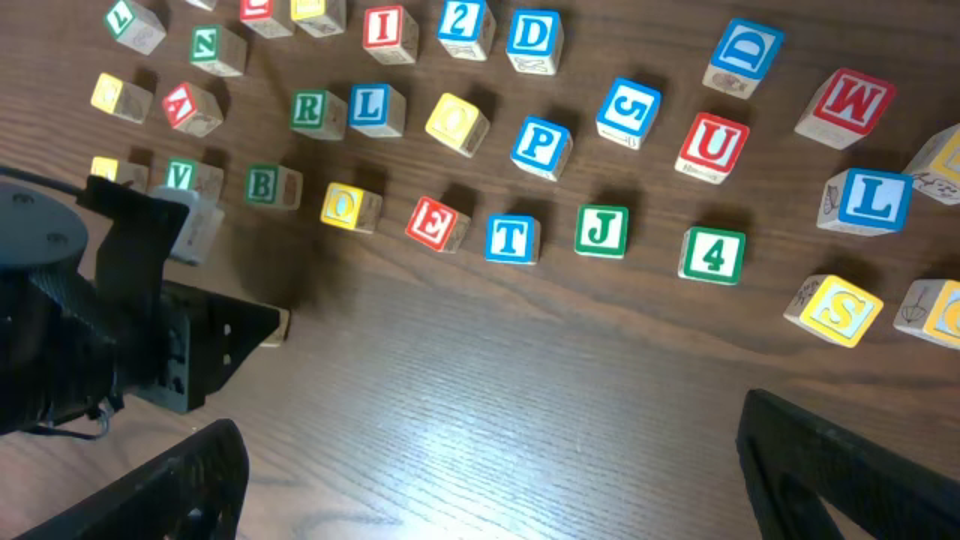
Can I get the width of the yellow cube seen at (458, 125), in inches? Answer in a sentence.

Measured across, the yellow cube seen at (458, 125) comes to 1.5 inches.

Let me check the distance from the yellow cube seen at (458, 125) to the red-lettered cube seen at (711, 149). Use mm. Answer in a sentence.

The Euclidean distance from the yellow cube seen at (458, 125) to the red-lettered cube seen at (711, 149) measures 158 millimetres.

